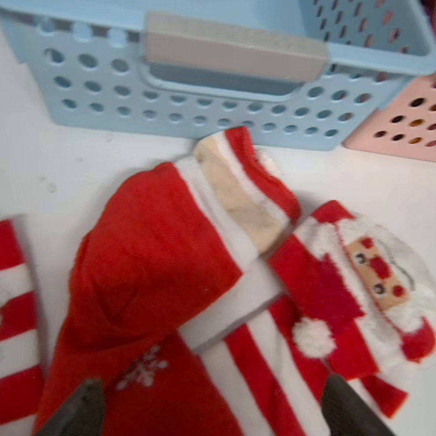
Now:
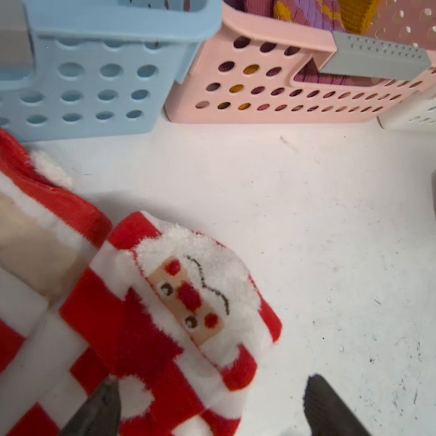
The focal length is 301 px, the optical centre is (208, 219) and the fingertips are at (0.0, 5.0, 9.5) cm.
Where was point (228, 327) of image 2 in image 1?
[413, 300]
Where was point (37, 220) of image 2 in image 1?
[251, 197]
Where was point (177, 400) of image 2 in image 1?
[354, 355]
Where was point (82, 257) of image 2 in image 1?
[284, 228]
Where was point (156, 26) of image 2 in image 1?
[399, 63]
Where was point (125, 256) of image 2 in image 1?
[328, 227]
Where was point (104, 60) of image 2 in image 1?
[341, 87]
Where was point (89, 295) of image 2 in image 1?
[292, 252]
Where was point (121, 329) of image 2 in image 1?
[316, 282]
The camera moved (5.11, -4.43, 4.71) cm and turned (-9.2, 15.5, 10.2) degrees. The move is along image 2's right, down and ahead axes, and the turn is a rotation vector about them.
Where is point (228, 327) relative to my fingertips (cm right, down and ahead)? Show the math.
In image 1: (413, 300)
Lens distortion: small
With the camera's turn undone = (413, 300) rotated by (9.2, -15.5, -10.2) degrees = (313, 218)
Disparity in y = 218 - 327 = -109 px
Pixels from centre = 218 - 219 = -1 px
Depth = (focal length · move down - pixels from centre · move ahead) / disparity = (301 · (-4.43) - (-1) · 4.71) / (-109) = (-1333.43 - (-4.71)) / (-109) = -1328.72 / (-109) = 12.2 cm
Right of the camera ≈ 0.8 cm
Down from the camera ≈ 4.1 cm
From the fingertips = (right, down, depth) - fingertips = (0.8, 4.1, 12.2) - (0.0, 5.0, 9.5) = (0.8, -0.9, 2.7) cm
If I closed now, would that point be between the fingertips? no
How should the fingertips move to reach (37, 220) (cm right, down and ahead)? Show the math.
In image 1: (251, 197)
Lens distortion: small
With the camera's turn undone = (251, 197) rotated by (9.2, -15.5, -10.2) degrees = (160, 147)
Disparity in x = 160 - 37 = 123 px
Pixels from centre = 160 - 208 = -48 px
Depth = (focal length · move right - pixels from centre · move ahead) / disparity = (301 · 5.11 - (-48) · 4.71) / 123 = (1538.11 - (-226.08)) / 123 = 1764.19 / 123 = 14.3 cm
Right of the camera = (x - centre x) · depth / focal length = (37 - 208) · 14.3 / 301 = -8.1 cm
Down from the camera = (y - centre y) · depth / focal length = (220 - 219) · 14.3 / 301 = 0.0 cm
From the fingertips = (right, down, depth) - fingertips = (-8.1, 0.0, 14.3) - (0.0, 5.0, 9.5) = (-8.1, -5.0, 4.8) cm
If I closed now, would that point be between the fingertips? no
